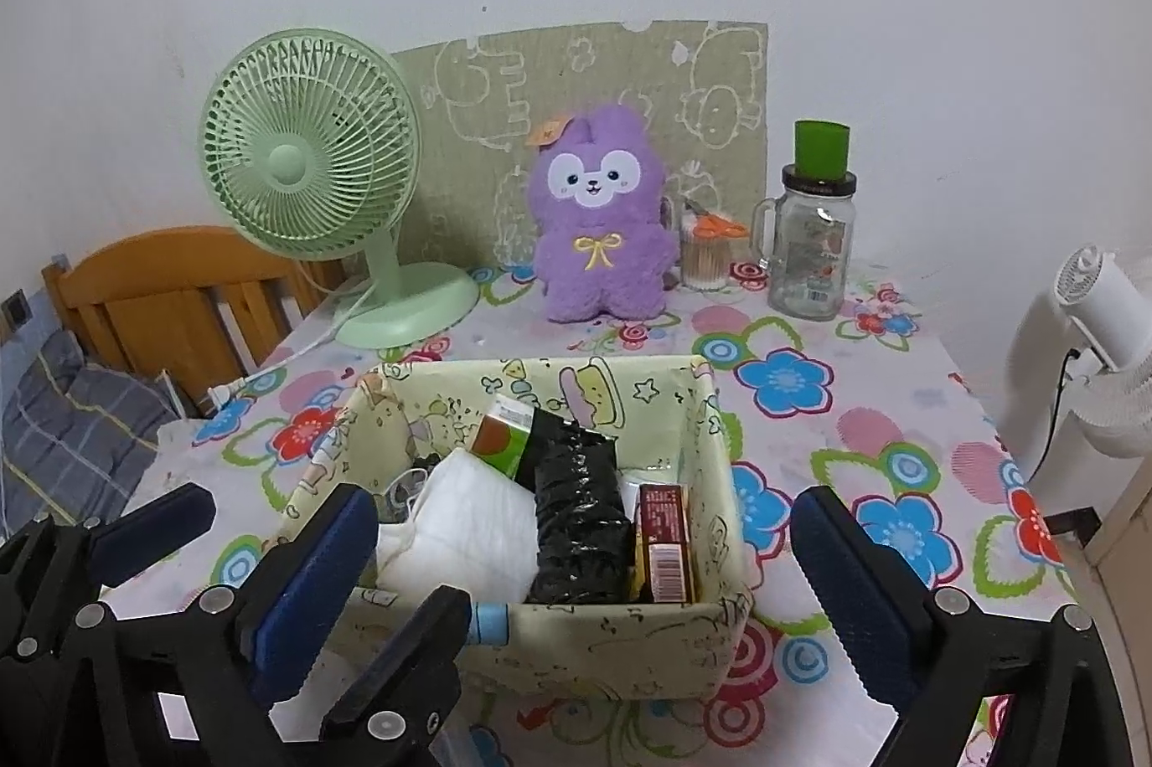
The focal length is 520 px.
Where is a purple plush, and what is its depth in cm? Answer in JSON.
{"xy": [607, 253], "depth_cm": 47.4}
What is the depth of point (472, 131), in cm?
55.3
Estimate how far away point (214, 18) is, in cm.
47.0
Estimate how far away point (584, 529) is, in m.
0.237
